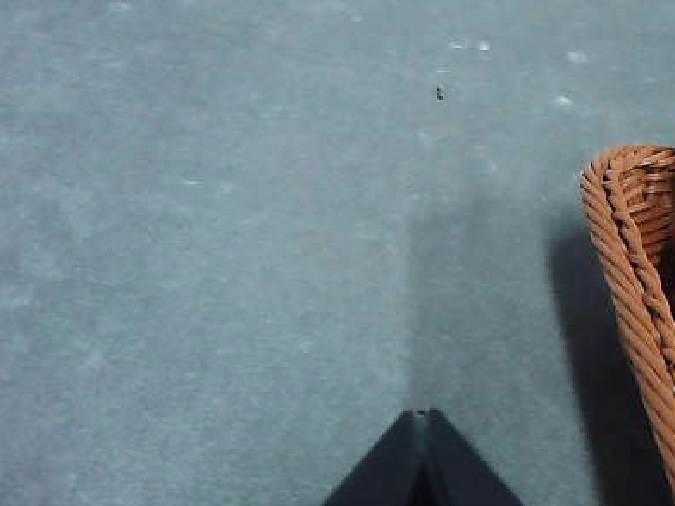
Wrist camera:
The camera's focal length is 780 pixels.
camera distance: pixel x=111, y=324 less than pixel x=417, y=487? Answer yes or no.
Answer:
No.
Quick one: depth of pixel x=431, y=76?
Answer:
Approx. 49.1 cm.
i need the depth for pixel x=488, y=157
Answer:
Approx. 41.6 cm.
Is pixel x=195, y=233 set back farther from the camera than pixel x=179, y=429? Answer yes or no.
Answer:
Yes.
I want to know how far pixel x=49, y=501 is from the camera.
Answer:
Approx. 24.3 cm.
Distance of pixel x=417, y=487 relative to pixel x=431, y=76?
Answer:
Approx. 41.6 cm.
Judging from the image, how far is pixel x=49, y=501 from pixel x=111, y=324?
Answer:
Approx. 7.5 cm.
